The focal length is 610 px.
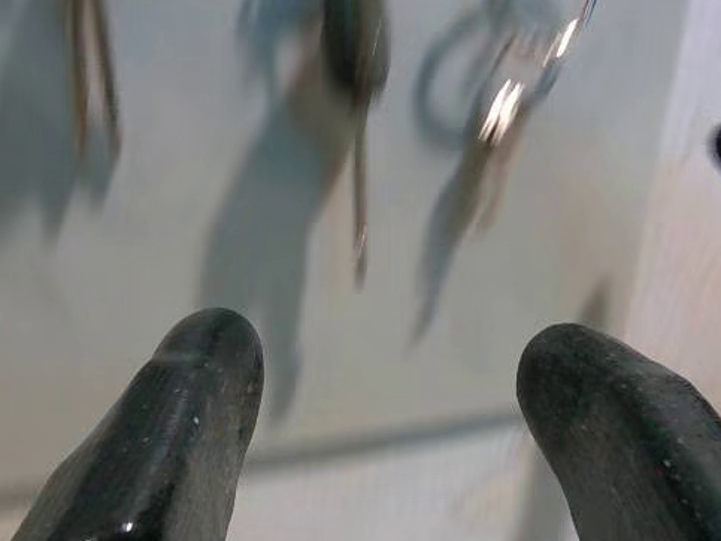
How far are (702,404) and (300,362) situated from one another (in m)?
0.150

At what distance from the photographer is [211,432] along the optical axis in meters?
0.072

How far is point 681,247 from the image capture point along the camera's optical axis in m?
0.272

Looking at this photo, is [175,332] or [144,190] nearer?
[175,332]

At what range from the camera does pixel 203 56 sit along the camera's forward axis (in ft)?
0.530

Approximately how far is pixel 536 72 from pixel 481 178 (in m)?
0.038

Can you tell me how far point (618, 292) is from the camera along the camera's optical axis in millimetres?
263

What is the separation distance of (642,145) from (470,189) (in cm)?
8.0

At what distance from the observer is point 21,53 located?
145 mm

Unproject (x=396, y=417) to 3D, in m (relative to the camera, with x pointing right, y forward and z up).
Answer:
(0.014, 0.235, -0.057)

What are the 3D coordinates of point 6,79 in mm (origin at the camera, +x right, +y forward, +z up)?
(-85, 146, 46)

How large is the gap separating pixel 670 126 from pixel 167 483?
242 millimetres

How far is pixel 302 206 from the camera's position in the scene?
18.8cm

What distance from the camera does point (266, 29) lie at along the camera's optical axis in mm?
166

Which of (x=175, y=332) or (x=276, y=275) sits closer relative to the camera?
(x=175, y=332)

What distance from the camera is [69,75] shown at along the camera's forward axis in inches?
5.91

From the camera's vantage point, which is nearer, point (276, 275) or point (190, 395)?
point (190, 395)

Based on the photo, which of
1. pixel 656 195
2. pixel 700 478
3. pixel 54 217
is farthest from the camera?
pixel 656 195

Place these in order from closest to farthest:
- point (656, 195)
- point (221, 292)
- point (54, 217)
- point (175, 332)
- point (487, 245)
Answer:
point (175, 332), point (54, 217), point (221, 292), point (487, 245), point (656, 195)

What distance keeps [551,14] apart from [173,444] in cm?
18.7

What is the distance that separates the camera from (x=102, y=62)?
15.2 centimetres

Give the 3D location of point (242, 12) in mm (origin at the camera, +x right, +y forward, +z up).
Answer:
(-31, 162, 67)

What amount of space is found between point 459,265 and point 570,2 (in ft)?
0.303
